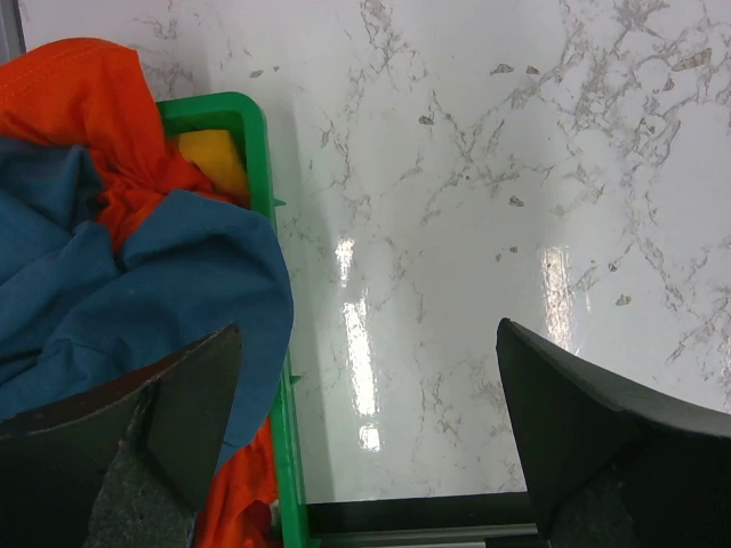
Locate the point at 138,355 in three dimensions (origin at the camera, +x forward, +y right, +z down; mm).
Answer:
(208, -109, 37)

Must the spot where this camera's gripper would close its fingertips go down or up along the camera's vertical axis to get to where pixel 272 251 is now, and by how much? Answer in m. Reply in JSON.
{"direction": "up", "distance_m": 0.031}

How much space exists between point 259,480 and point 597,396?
246 mm

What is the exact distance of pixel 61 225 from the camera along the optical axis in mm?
226

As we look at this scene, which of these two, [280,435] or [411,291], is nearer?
[280,435]

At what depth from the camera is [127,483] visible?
8.1cm

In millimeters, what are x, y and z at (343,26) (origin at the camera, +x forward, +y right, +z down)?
(312, -20, -175)

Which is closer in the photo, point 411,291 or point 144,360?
point 144,360

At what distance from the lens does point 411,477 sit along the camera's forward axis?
1.118 ft

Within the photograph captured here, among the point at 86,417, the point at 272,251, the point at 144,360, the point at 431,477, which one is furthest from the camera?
the point at 431,477

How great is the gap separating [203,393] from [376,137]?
244 mm

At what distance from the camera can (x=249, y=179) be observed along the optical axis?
264mm

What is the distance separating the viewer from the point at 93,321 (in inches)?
7.97

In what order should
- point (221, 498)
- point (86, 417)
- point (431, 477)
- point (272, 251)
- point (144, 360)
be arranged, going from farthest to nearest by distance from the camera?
point (431, 477)
point (221, 498)
point (272, 251)
point (144, 360)
point (86, 417)

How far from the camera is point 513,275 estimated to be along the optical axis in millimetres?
321

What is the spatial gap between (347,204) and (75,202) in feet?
0.545

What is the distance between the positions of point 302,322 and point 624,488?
0.277m

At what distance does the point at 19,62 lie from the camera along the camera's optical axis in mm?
245

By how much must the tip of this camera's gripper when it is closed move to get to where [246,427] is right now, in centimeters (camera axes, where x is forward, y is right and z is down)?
(8.0, -6.3, 5.9)

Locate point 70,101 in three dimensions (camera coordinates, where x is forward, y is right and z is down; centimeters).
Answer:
(24.7, -16.8, -9.7)

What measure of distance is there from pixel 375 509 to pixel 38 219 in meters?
0.299

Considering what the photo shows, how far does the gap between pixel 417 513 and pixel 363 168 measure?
0.266 meters

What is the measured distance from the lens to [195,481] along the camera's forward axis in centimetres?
11.1

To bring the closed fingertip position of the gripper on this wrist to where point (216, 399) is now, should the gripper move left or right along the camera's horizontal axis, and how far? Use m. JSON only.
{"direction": "left", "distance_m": 0.042}

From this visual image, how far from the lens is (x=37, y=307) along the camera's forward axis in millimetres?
203

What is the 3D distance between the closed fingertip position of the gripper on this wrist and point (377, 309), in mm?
181

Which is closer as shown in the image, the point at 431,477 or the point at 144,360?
the point at 144,360
